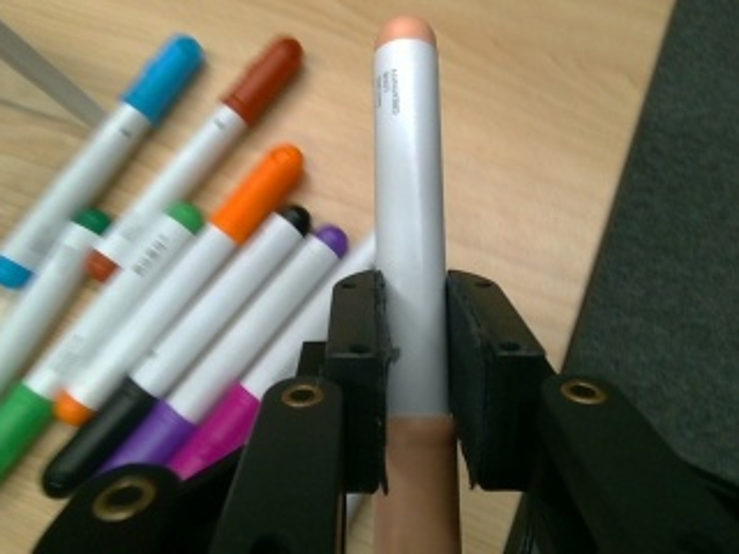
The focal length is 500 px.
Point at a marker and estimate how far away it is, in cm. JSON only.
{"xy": [266, 77], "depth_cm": 22.1}
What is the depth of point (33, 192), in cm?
22.4
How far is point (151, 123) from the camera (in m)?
0.222
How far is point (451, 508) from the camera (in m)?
0.090
